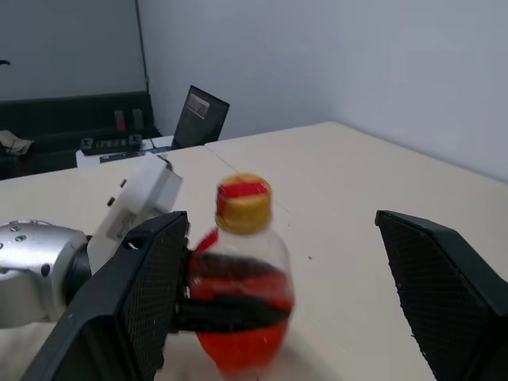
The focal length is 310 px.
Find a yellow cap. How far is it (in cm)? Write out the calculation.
Location: (244, 194)
Endpoints: (243, 174), (243, 233)
Apparent size = 233 − 174 = 59 px
True size ≈ 3.2 cm
Distance = focal length × true size / apparent size = 310 × 3.2 / 59 = 16.8 cm
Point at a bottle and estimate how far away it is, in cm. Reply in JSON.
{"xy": [240, 234], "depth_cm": 16.7}
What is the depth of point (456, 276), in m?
0.066
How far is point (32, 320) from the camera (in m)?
0.191
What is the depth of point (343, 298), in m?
0.317
